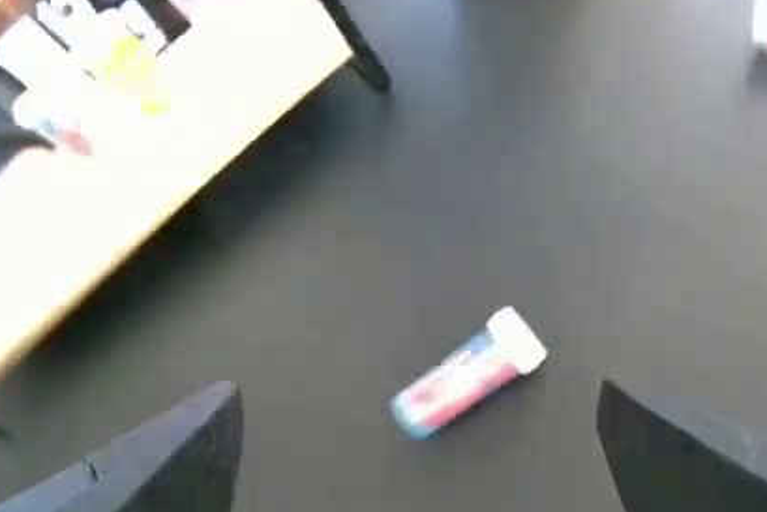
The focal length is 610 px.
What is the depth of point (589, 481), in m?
0.23
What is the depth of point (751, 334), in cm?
22.7
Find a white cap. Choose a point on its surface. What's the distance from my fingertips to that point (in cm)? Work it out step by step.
Where the fingertips would meet: pixel (436, 415), depth ≈ 10.9 cm
White cap: pixel (520, 344), depth ≈ 25.3 cm
Forward = object depth − fingertip depth = 25.3 − 10.9 = 14.4 cm
Right of the fingertips ≈ 4.9 cm
Down from the fingertips ≈ -0.5 cm
Straight-line distance = √(forward² + right² + down²) = √(14.4² + 4.9² + (-0.5)²) = 15.2 cm
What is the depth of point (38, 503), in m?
0.07
